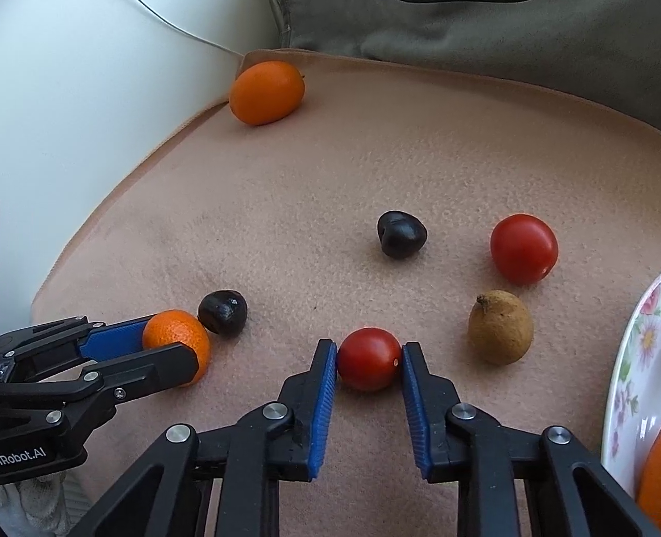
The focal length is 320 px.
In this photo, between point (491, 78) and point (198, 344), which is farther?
point (491, 78)

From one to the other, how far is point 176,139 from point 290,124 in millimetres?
160

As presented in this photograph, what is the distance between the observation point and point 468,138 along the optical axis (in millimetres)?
201

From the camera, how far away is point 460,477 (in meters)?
0.062

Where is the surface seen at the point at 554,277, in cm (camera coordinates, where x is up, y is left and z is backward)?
(-0.4, -10.8, -12.8)

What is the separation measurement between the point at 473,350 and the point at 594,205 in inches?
4.94

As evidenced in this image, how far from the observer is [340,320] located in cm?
14.6

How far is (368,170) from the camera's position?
0.206 meters

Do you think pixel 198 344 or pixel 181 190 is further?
pixel 181 190

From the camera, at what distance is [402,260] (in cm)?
15.8

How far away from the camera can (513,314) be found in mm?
103

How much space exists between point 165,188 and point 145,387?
21.8cm

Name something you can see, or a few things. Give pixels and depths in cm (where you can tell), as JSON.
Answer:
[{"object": "flowered plate", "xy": [637, 337]}, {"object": "red cherry tomato", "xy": [368, 366], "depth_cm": 11.1}, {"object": "orange", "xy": [267, 92], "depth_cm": 26.3}, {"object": "brown fruit", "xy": [501, 334], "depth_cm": 10.2}, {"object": "larger red tomato", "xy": [525, 249], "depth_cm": 11.9}, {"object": "grey cushion", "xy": [518, 21], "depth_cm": 16.4}]

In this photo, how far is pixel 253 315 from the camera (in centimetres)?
16.0

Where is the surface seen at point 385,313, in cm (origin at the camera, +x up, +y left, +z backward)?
(-2.0, -2.5, -14.3)

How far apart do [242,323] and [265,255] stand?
4.8 centimetres

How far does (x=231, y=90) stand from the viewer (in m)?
0.275

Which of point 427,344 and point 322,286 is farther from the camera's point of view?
point 322,286
